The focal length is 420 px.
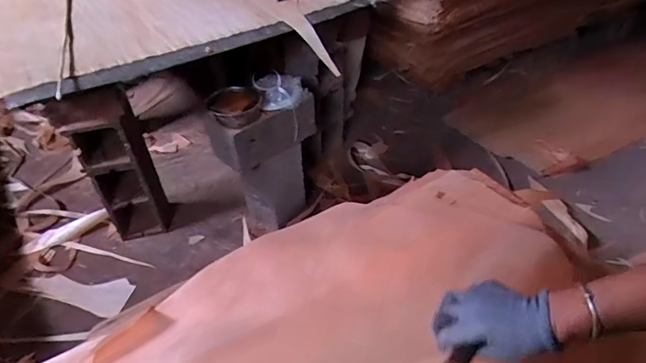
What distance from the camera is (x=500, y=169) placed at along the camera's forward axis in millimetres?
2121

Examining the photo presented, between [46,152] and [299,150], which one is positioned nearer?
[299,150]

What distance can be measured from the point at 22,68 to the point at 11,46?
0.569 feet

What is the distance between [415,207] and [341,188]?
1.06m

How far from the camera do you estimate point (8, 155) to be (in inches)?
90.29

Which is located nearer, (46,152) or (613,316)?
(613,316)

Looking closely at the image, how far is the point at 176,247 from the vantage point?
70.13 inches

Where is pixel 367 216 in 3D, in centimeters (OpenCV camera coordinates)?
(10.0, 7.8, 95.2)

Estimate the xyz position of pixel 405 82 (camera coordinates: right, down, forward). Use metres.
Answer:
(0.524, -0.627, 2.689)

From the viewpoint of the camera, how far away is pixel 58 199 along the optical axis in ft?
6.81

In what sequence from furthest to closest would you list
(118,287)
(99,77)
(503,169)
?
(503,169) > (118,287) > (99,77)

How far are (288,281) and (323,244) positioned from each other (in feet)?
0.40

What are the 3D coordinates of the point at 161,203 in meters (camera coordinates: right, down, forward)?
(-0.682, 0.093, 1.784)

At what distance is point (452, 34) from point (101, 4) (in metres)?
1.62

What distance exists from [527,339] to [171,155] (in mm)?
2175

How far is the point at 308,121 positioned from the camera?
5.485 ft

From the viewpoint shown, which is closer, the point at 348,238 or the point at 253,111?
the point at 348,238

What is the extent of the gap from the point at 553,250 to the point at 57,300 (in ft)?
5.45

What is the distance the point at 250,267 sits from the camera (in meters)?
0.83

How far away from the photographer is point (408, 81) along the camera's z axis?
2672mm

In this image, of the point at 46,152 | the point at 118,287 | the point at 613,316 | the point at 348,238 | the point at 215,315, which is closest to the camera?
the point at 613,316

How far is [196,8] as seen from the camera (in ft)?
5.22

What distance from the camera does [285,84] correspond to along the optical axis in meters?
1.57
